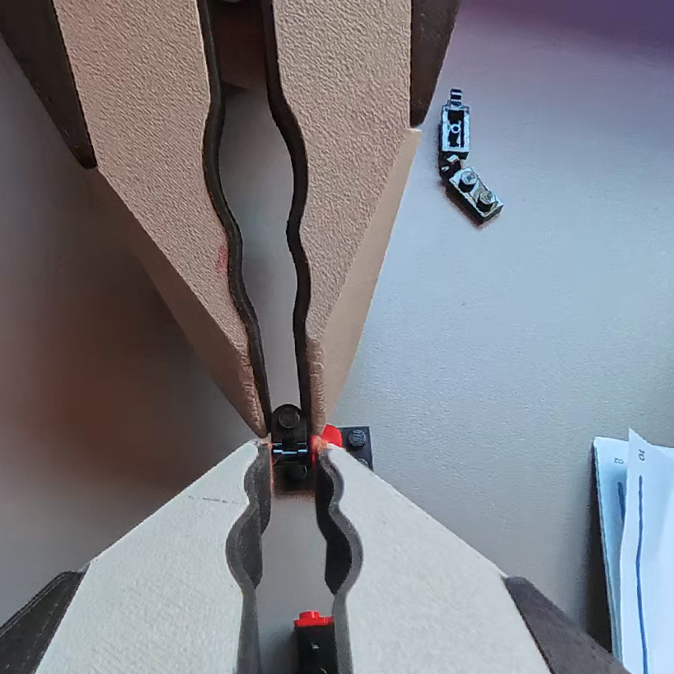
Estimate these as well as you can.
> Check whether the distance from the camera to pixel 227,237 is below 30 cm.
yes
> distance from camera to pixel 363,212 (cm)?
14.0 cm
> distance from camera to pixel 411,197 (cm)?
21.9 cm
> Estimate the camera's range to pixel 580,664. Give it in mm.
76 mm
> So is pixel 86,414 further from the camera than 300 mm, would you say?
no
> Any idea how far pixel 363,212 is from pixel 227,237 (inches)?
1.1 in
